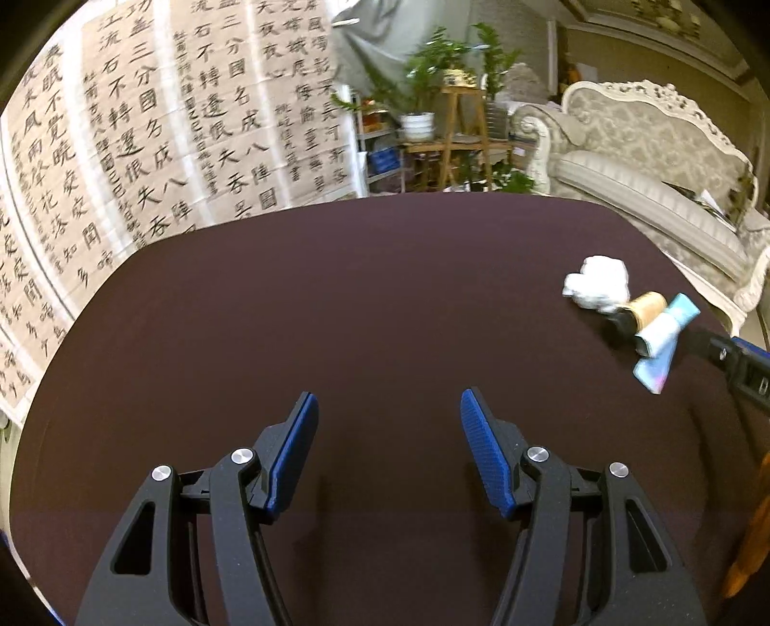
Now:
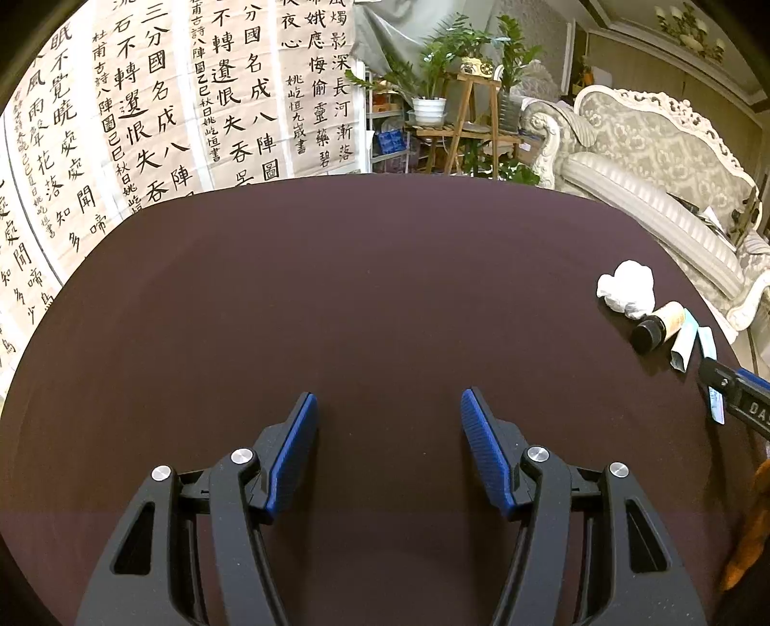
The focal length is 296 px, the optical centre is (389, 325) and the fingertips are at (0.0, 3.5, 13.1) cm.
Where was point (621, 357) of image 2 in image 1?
[599, 352]
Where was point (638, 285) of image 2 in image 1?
[609, 279]
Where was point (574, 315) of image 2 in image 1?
[557, 315]
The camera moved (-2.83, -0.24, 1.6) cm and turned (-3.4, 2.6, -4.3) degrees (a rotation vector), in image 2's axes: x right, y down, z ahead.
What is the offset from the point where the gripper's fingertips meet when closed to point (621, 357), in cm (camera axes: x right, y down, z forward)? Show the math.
Match in image 1: (599, 352)
Lens distortion: too large to triangulate
Depth ~ 14.8 cm
Right of the camera ~ 15.1 cm
Down from the camera ~ 2.1 cm
Offset = (right, down, depth) - fingertips = (15.1, 2.1, 14.8) - (0.0, 3.5, 13.1) = (15.1, -1.4, 1.7) cm
Between the fingers? no
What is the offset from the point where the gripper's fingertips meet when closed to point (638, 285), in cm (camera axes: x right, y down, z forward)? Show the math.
Match in image 1: (609, 279)
Lens distortion: too large to triangulate
Depth ~ 15.4 cm
Right of the camera ~ 17.8 cm
Down from the camera ~ -2.9 cm
Offset = (right, down, depth) - fingertips = (17.8, -2.9, 15.4) - (0.0, 3.5, 13.1) = (17.8, -6.4, 2.3) cm
Between the fingers? no
